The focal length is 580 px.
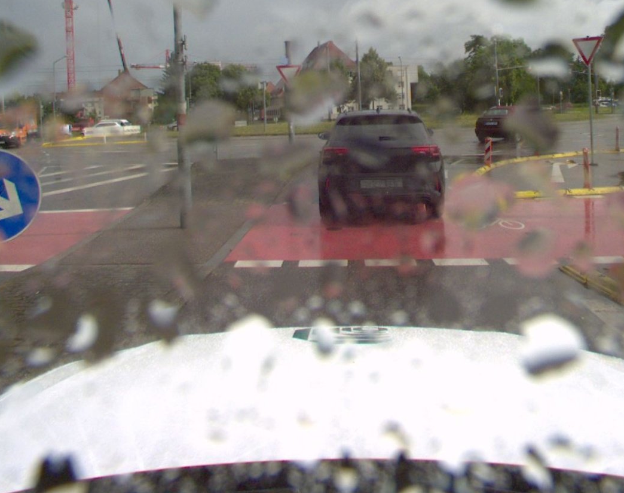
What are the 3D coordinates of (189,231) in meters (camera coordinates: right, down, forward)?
(-1.61, -0.21, 7.79)

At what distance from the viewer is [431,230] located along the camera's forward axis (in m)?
7.61

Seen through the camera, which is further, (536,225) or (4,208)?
(536,225)

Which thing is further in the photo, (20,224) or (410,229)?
(410,229)

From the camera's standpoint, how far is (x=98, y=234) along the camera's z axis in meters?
3.89

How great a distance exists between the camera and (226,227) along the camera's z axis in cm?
802

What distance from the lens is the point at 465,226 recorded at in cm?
755

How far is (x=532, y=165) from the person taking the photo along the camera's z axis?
578 inches

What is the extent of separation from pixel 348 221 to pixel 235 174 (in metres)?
6.51

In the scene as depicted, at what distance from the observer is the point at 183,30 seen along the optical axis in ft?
24.8

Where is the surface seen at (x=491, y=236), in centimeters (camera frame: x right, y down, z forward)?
(218, -13, 719)

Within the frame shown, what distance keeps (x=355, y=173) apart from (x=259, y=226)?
1.49 m

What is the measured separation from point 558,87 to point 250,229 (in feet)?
36.0

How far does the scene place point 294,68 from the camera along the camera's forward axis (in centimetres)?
1750

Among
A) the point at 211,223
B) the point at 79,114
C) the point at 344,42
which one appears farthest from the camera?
the point at 344,42

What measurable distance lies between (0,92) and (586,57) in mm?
77023

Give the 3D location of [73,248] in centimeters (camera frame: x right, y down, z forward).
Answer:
(-154, -1, 389)

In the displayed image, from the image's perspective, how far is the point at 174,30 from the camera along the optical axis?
7564 millimetres

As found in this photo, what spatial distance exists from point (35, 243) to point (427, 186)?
4.99m

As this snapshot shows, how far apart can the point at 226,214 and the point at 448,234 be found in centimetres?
327

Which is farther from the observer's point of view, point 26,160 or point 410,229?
point 410,229

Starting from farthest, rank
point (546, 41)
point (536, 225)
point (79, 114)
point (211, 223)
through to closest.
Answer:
point (546, 41) > point (211, 223) > point (536, 225) > point (79, 114)

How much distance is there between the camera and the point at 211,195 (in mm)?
10852
